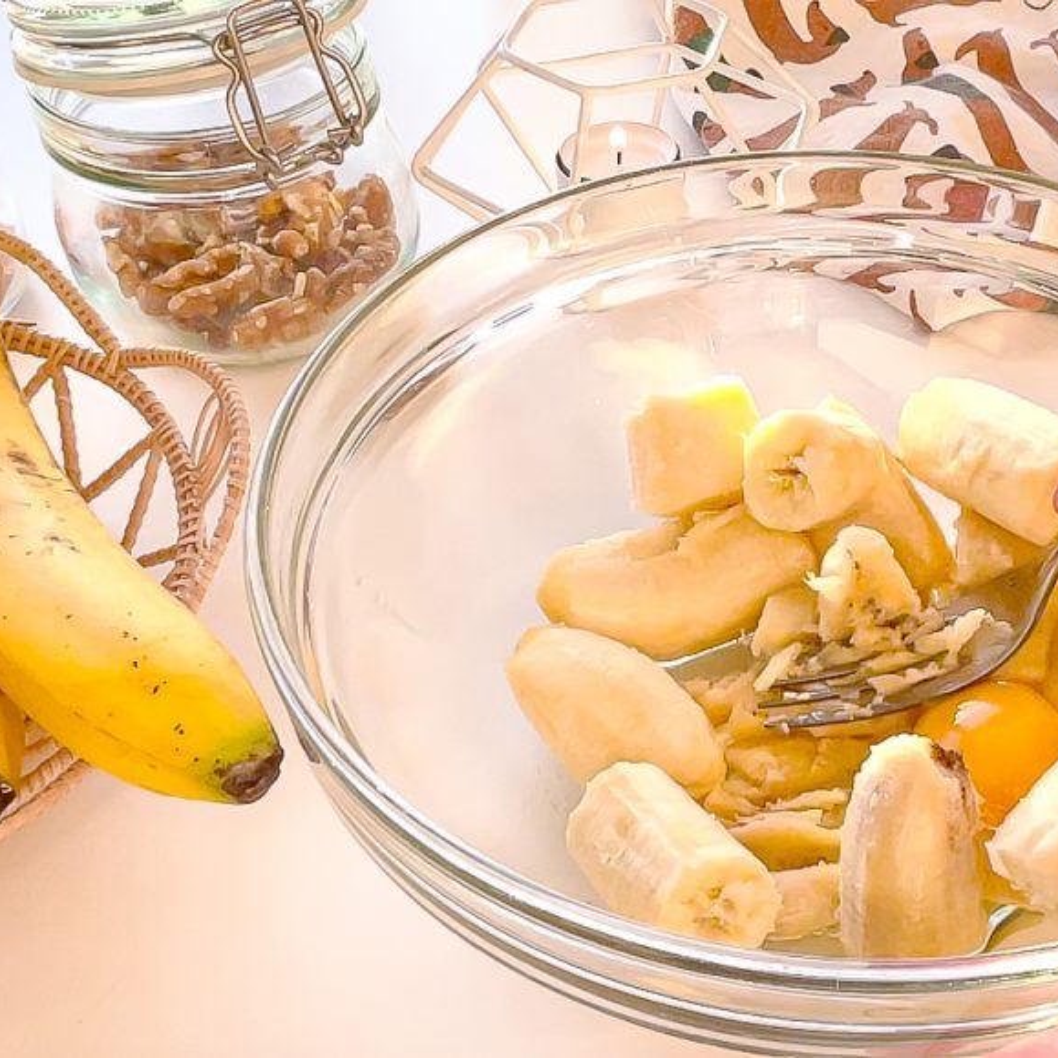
depth order the metal fork at (852, 680) vs the candle at (614, 150) - farther: The candle.
camera depth of the banana at (675, 581): 51.6 centimetres.
the spot at (587, 379) range from camera: 57.1 centimetres.
the spot at (179, 854) depth (from camera): 51.3 centimetres.
3D distance between the spot at (179, 854) and the candle at (614, 150): 23.3 centimetres.
depth of the spot at (730, 179): 56.1 centimetres.
the spot at (923, 631) camera depth: 50.9 centimetres.
